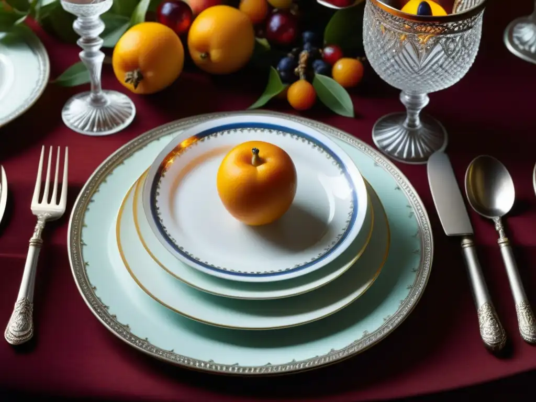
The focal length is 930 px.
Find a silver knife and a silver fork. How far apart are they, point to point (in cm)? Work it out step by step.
Silver knife: pixel (465, 231), depth ≈ 82.8 cm
Silver fork: pixel (44, 215), depth ≈ 82.9 cm
Difference across the image ≈ 37.5 cm
Depth difference = 82.9 - 82.8 = 0.1 cm
Distance = sqrt(difference across the image^2 + depth difference^2) = sqrt(37.5^2 + 0.1^2) = 37.5 cm
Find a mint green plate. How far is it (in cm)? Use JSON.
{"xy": [244, 344], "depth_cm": 72.7}
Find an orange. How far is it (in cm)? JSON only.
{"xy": [257, 182], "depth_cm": 75.7}
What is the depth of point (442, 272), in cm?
80.8
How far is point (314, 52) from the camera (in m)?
1.00
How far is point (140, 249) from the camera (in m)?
0.78
